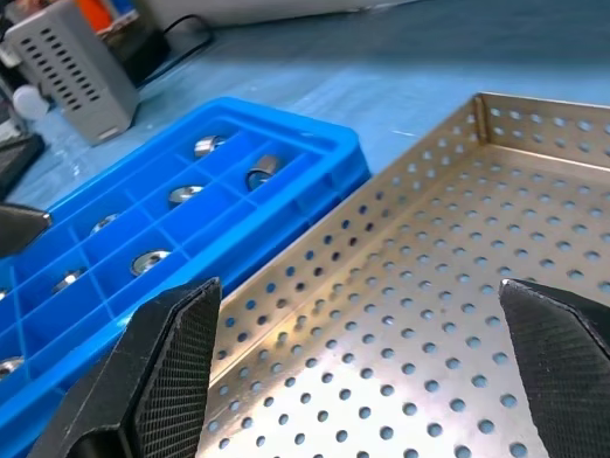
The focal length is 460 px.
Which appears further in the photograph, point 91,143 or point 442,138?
point 91,143

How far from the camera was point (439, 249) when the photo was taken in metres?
0.263

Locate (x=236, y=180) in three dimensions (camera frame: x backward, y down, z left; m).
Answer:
(-0.364, -0.037, 0.052)

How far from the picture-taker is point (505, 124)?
302 mm

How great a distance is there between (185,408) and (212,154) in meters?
0.347

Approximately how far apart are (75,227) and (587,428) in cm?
41.7

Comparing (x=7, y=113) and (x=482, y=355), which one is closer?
(x=482, y=355)

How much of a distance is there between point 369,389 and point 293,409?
1.55 inches

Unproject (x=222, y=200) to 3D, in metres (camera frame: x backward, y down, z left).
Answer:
(-0.362, -0.021, 0.063)

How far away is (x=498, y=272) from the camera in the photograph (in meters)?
0.235

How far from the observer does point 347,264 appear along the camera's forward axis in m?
0.283

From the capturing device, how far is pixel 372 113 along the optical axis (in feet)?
1.382

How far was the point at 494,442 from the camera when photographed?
175 millimetres

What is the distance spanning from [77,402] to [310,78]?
0.528 metres

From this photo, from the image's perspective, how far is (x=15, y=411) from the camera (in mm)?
216

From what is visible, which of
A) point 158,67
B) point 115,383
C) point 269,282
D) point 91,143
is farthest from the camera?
point 158,67

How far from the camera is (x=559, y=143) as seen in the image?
277 millimetres

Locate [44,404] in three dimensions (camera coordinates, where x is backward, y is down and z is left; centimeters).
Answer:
(-22.2, 8.6, 12.6)

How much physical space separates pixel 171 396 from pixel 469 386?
161mm

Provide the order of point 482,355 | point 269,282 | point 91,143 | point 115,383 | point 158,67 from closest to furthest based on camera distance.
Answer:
point 115,383 < point 482,355 < point 269,282 < point 91,143 < point 158,67

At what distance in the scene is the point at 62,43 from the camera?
0.626 m

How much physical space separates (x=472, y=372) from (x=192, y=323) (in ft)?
0.516

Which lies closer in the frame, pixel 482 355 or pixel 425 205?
pixel 482 355
